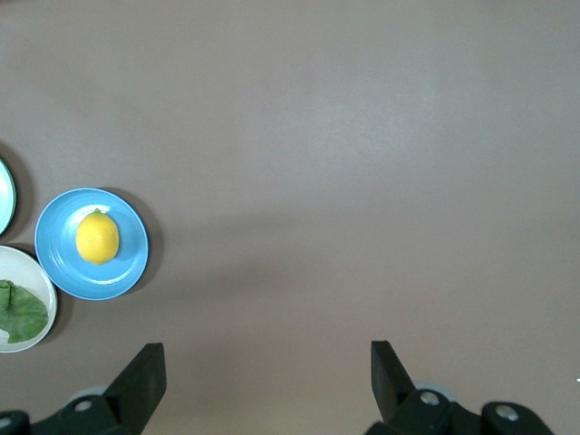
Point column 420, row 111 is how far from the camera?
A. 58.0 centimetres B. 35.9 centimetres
A.
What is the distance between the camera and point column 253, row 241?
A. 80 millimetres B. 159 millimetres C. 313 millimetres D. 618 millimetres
D.
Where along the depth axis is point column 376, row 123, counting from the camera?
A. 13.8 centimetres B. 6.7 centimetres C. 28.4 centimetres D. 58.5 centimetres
D.
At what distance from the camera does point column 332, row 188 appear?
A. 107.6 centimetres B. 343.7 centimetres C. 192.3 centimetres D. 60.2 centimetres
D.
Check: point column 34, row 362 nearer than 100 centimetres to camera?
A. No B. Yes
B.
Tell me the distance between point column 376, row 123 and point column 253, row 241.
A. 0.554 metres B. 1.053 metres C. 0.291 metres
C.
